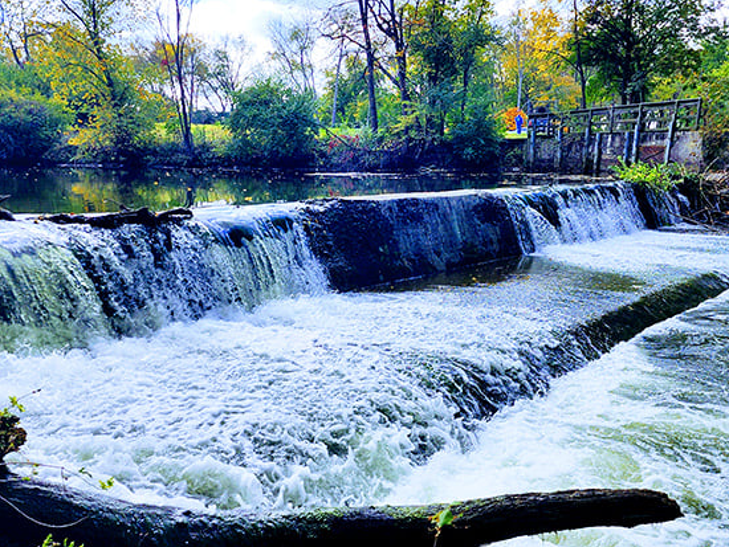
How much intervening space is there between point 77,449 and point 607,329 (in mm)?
4960

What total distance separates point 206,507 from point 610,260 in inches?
316

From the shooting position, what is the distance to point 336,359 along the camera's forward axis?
4370 millimetres

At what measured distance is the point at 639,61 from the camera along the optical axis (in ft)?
74.0

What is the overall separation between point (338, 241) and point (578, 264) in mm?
4105

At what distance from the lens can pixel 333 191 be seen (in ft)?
46.3

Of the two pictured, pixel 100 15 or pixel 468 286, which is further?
pixel 100 15

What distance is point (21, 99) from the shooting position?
76.0 feet

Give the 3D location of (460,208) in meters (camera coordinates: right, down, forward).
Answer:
(1.74, -1.17, 9.02)

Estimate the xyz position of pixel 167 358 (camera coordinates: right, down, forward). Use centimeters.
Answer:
(-176, 76, 450)

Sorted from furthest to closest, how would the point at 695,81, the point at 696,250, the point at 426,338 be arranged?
the point at 695,81
the point at 696,250
the point at 426,338

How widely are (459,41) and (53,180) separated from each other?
1786 centimetres

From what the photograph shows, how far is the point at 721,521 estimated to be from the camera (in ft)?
8.67

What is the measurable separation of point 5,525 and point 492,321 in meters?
4.48

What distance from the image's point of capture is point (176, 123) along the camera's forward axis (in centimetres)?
2726

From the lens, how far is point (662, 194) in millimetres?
13106

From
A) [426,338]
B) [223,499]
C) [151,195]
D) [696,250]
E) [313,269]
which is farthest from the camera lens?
[151,195]

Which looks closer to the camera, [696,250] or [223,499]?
[223,499]

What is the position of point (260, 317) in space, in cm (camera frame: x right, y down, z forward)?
(-121, 51, 584)

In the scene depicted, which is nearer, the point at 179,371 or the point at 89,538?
the point at 89,538

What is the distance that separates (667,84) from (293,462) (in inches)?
1203

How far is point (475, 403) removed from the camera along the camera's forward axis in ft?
12.4

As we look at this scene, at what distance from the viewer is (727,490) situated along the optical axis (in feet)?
9.50
